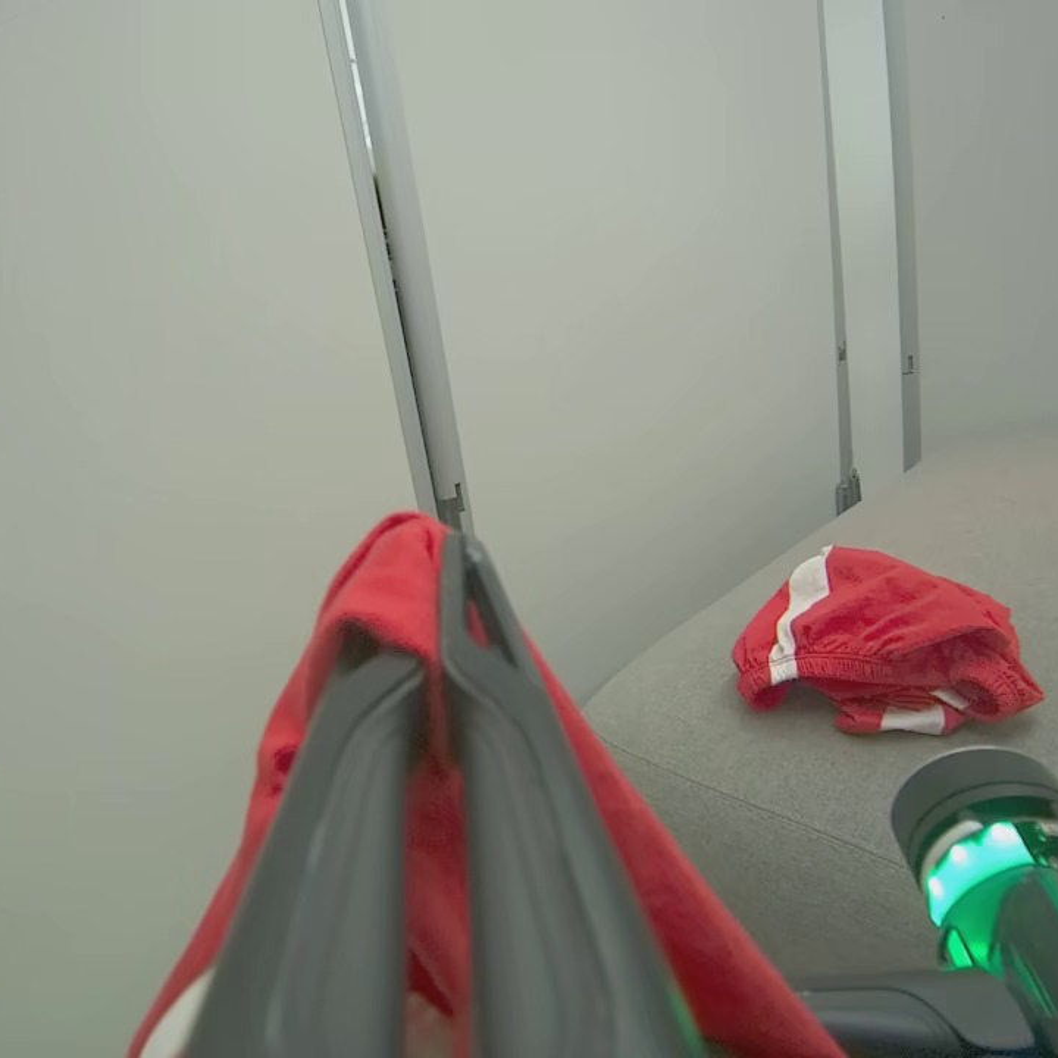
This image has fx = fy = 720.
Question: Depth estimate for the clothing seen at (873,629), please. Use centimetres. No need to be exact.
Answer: Roughly 49 cm.

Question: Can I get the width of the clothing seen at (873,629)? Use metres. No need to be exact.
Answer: Roughly 0.12 m.

